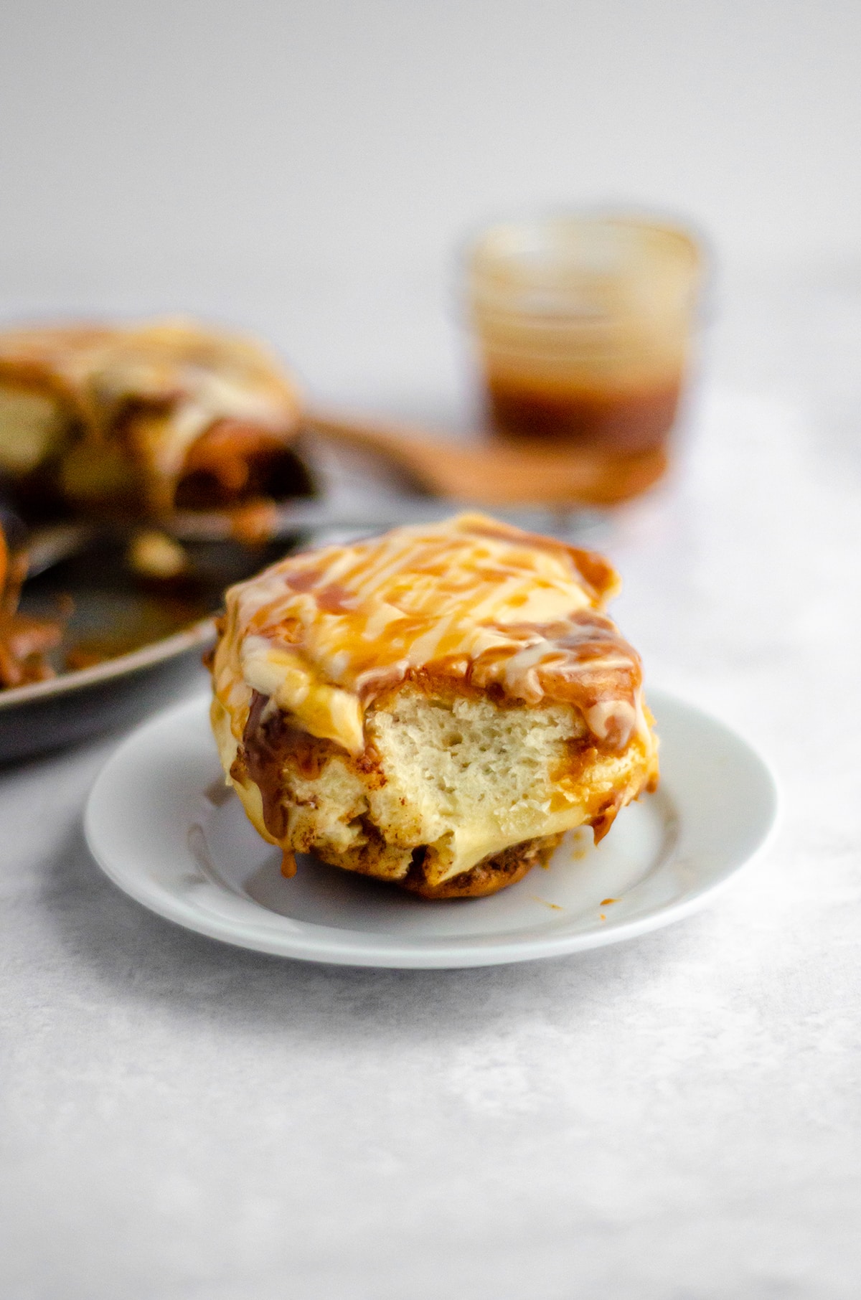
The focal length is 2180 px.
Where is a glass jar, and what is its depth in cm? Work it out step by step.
Pixel: (584, 328)
Edge pixels: (571, 216), (600, 450)
Span in pixels = √((600 - 571)² + (450 - 216)²) = 236 px
Actual span ≈ 8.1 cm
Distance = focal length · actual span / span in pixels = 2180 · 8.1 / 236 = 74.8 cm
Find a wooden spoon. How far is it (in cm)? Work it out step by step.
Pixel: (497, 464)
Edge pixels: (307, 428), (651, 485)
Span in pixels = √((651 - 307)² + (485 - 428)²) = 349 px
Actual span ≈ 11.6 cm
Distance = focal length · actual span / span in pixels = 2180 · 11.6 / 349 = 72.5 cm
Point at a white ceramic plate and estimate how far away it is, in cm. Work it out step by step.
Pixel: (387, 925)
Edge pixels: (95, 857), (761, 846)
Span in pixels = √((761 - 95)² + (857 - 846)²) = 666 px
Actual span ≈ 14.4 cm
Distance = focal length · actual span / span in pixels = 2180 · 14.4 / 666 = 47.1 cm
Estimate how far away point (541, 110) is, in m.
1.022
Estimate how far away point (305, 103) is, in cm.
101.9
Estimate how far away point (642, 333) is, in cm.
73.7
